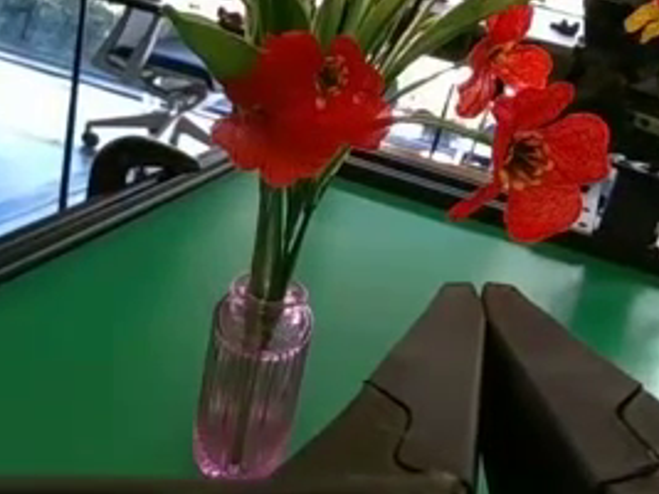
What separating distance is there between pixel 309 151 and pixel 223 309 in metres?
0.167

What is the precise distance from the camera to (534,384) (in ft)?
0.246

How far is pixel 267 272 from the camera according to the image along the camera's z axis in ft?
1.077

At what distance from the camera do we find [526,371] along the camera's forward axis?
0.078 metres

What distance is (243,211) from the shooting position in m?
0.655

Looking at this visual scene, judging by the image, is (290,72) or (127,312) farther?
(127,312)

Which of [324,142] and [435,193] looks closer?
[324,142]

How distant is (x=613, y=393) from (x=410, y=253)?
1.870 feet

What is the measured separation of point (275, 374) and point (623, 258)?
18.70 inches

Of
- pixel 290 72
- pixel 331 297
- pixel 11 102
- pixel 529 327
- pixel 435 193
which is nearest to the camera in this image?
pixel 529 327

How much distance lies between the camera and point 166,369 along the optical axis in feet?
1.420

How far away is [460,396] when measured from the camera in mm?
72

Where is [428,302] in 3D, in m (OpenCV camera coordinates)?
(0.070, 0.039, 0.564)

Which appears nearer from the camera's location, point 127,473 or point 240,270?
point 127,473

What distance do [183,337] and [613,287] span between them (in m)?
0.374

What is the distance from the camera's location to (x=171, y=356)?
44.3 cm

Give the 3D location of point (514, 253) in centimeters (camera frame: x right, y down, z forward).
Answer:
(16.1, 0.5, 68.5)

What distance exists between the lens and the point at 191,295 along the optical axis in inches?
20.00

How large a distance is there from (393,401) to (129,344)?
1.289 feet

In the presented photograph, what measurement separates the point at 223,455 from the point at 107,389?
82 mm

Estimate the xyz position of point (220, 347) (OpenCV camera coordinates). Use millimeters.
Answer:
(-45, 41, 345)

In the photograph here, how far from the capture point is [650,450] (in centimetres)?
6.2

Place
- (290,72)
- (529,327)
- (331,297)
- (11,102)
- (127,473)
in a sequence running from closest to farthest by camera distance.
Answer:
(529,327), (290,72), (127,473), (331,297), (11,102)
